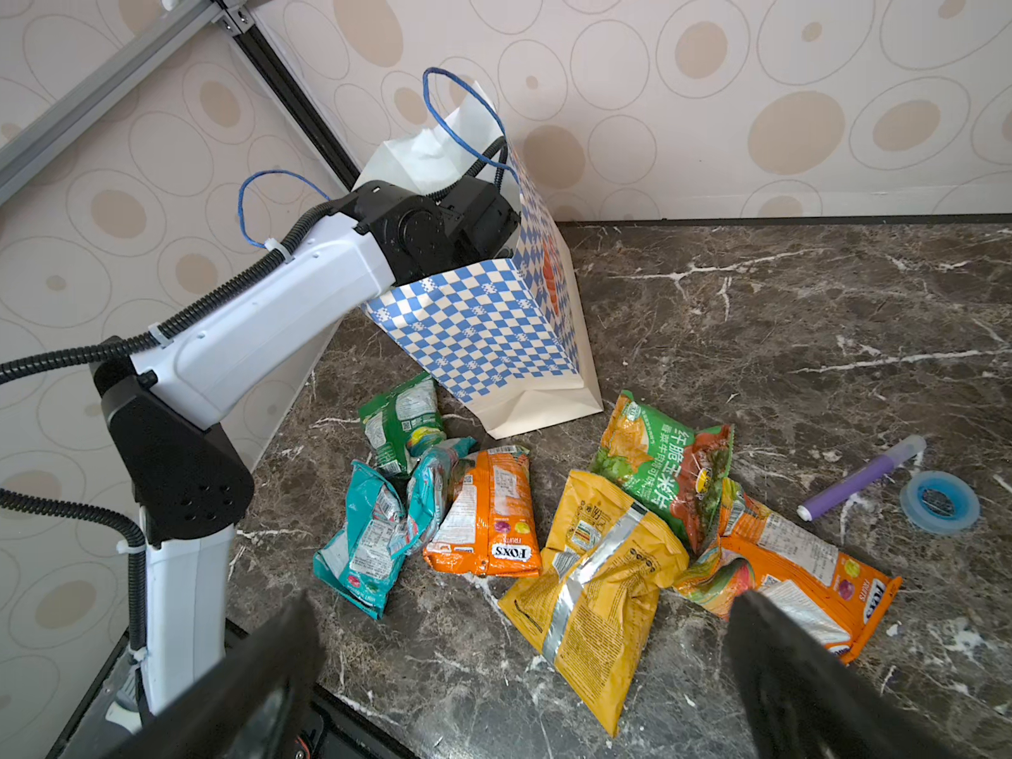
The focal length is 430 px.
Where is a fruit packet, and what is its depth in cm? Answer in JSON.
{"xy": [668, 462], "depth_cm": 45.2}
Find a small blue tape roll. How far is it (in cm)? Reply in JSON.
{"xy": [942, 483], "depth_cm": 38.4}
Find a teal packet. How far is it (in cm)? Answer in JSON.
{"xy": [357, 565], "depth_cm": 51.9}
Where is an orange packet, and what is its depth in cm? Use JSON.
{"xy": [483, 541], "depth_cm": 46.6}
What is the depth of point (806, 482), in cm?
43.5
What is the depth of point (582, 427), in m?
0.550
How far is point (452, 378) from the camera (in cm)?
47.5
